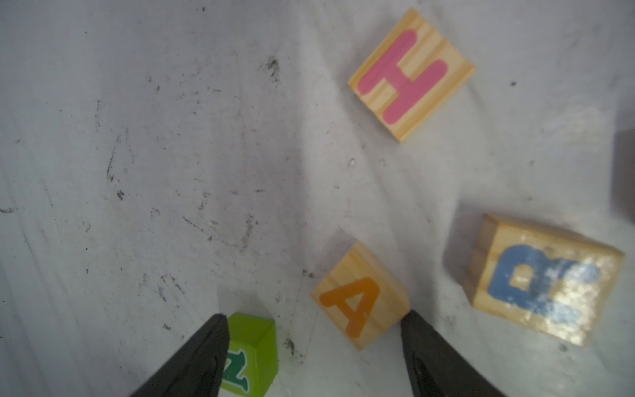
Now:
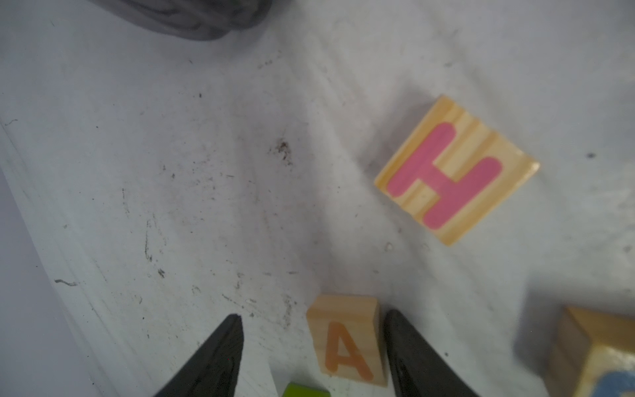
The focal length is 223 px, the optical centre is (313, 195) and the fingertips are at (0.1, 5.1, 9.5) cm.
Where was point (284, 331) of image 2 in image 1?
[240, 255]
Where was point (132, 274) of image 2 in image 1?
[85, 197]
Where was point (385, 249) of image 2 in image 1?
[348, 165]
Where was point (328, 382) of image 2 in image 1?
[274, 308]
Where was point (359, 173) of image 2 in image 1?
[336, 91]
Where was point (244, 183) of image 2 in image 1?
[229, 98]
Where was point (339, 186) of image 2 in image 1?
[317, 103]
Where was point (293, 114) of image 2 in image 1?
[287, 34]
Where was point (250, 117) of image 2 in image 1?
[248, 34]
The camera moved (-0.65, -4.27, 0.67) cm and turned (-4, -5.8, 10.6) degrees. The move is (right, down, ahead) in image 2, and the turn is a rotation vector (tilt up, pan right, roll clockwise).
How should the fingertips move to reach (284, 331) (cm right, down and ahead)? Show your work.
In image 1: (240, 255)
Lens distortion: small
With the camera's turn undone = (240, 255) rotated by (4, 5.8, -10.6) degrees = (275, 247)
Disparity in y = 247 - 331 = -84 px
Pixels from centre = 247 - 195 = 52 px
Depth = (focal length * move down - pixels from centre * move ahead) / disparity = (223 * (-4.27) - 52 * 0.67) / (-84) = (-952.21 - 34.84) / (-84) = -987.05 / (-84) = 11.8 cm
Right of the camera: about -1.5 cm
Down from the camera: about 6.8 cm
From the fingertips = (right, down, depth) - fingertips = (-1.5, 6.8, 11.8) - (0.1, 5.1, 9.5) = (-1.6, 1.7, 2.3) cm
Would the fingertips close on that exact spot? no
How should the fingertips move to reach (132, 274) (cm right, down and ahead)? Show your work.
In image 1: (85, 197)
Lens distortion: small, but non-square pixels can throw off triangulation
Depth: about 19.2 cm
Right of the camera: about -15.7 cm
Down from the camera: about 6.4 cm
From the fingertips = (right, down, depth) - fingertips = (-15.7, 6.4, 19.2) - (0.1, 5.1, 9.5) = (-15.8, 1.3, 9.7) cm
Would the fingertips close on that exact spot? no
